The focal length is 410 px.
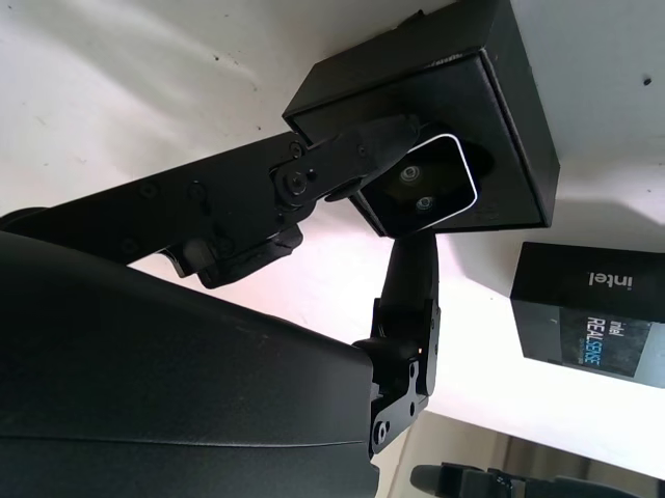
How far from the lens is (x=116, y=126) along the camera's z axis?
0.322m

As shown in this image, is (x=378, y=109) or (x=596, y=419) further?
(x=596, y=419)

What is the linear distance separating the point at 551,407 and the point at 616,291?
323 mm

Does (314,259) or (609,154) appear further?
(314,259)

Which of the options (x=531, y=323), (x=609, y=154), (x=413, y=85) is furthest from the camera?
(x=531, y=323)

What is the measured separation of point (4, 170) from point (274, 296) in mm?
414

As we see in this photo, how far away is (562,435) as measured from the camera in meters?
0.540

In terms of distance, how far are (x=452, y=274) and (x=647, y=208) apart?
141 mm

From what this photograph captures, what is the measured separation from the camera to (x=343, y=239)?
335 mm

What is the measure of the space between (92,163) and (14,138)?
4.56 inches

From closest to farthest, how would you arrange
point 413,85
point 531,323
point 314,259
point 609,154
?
point 413,85, point 609,154, point 531,323, point 314,259

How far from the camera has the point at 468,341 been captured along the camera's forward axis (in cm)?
40.6

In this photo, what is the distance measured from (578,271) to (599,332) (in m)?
0.035

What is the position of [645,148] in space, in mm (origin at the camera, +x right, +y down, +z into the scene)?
(122, -41, 162)

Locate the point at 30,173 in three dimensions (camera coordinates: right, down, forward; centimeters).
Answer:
(-40.4, -10.0, 52.6)

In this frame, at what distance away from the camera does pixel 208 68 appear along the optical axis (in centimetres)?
22.5

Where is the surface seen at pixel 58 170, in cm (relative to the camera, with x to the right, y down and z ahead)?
(-32.8, -9.2, 46.9)

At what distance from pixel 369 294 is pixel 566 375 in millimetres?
196

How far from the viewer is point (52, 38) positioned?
26.1cm

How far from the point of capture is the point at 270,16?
0.590 ft

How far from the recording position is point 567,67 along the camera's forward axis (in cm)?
14.8

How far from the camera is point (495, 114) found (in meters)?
0.131
